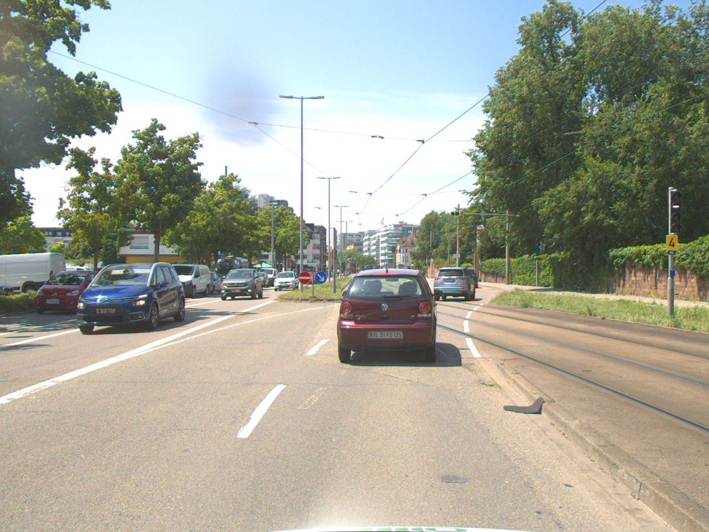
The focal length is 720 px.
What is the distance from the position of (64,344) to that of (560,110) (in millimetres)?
39856

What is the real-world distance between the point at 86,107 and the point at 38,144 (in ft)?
13.1

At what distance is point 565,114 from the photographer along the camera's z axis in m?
46.1

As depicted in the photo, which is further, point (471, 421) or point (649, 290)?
point (649, 290)

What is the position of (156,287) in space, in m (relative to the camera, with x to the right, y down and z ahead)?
(-5.10, 0.51, 18.55)

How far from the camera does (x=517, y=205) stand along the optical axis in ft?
158

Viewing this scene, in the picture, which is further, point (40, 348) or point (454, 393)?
point (40, 348)

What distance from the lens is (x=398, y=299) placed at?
10830mm

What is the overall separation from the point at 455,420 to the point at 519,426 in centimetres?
67

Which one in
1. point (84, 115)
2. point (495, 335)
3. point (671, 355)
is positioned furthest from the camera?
point (84, 115)

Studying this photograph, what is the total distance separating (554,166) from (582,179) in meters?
4.53

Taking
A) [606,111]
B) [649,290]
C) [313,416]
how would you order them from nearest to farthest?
[313,416] < [649,290] < [606,111]

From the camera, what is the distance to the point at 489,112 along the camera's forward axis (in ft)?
157

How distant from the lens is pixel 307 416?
24.7 feet

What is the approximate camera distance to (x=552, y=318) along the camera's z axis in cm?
2174

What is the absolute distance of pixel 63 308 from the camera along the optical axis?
2522cm

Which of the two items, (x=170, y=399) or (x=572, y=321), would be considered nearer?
(x=170, y=399)

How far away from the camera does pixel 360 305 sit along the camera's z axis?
35.8 feet

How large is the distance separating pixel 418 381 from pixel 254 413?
2841mm

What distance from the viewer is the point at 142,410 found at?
7.79 metres

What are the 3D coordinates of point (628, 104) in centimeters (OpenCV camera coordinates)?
(1856, -1041, 4794)

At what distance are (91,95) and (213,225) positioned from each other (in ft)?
98.2

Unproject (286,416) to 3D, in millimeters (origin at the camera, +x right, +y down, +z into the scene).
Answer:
(-706, 1487, 7461)
